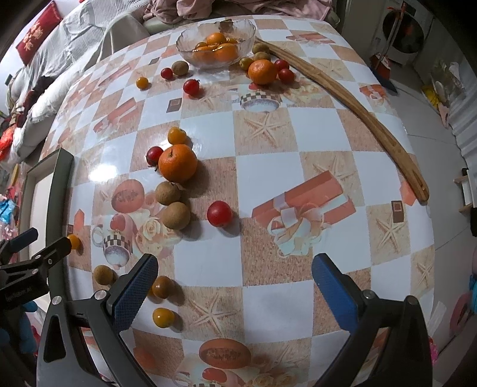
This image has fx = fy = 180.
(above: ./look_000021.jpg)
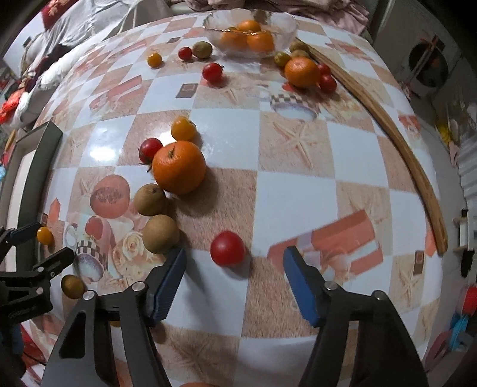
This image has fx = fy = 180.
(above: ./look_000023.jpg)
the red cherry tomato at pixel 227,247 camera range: 10.7 cm
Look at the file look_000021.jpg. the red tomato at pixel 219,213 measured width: 2.2 cm
